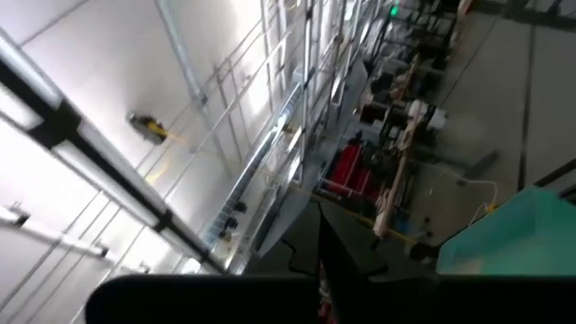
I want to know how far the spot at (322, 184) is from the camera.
approximately 525.3 cm
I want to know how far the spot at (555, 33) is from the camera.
approximately 249.3 cm
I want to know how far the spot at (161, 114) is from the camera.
approximately 258.5 cm
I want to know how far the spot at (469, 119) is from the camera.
approximately 378.5 cm
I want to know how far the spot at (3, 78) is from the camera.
approximately 99.6 cm
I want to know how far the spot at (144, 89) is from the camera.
approximately 231.4 cm
